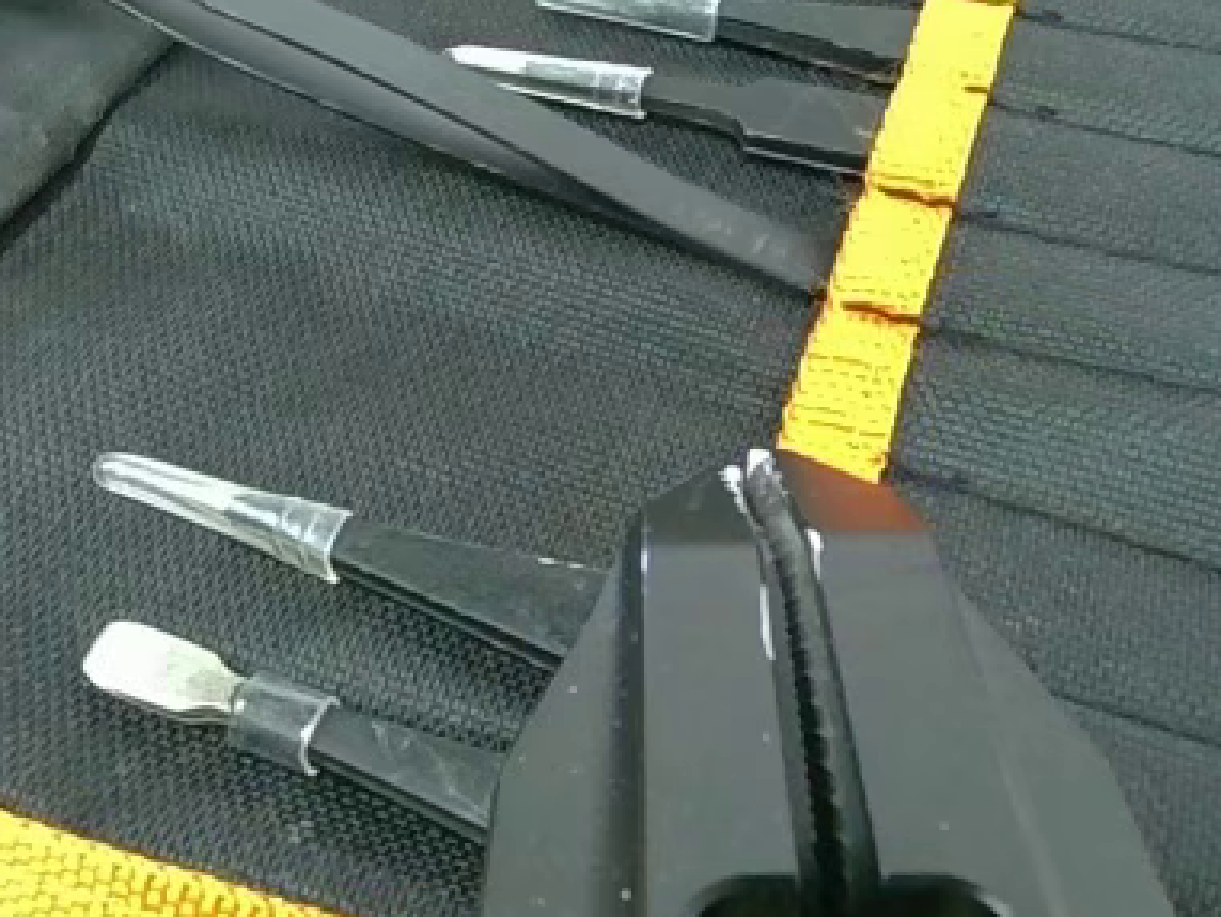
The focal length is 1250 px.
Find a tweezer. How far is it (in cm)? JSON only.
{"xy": [789, 123], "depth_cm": 13.7}
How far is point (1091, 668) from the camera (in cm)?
10.3
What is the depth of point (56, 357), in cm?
12.3
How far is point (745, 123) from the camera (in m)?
0.14
